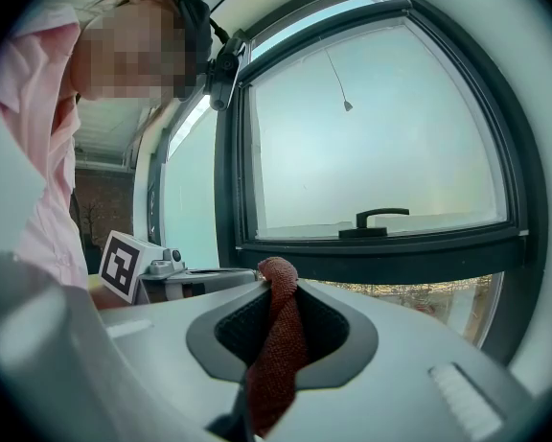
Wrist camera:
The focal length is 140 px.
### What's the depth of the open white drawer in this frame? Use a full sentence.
I don't see an open white drawer.

### Locate the cloth with one point.
(276, 340)

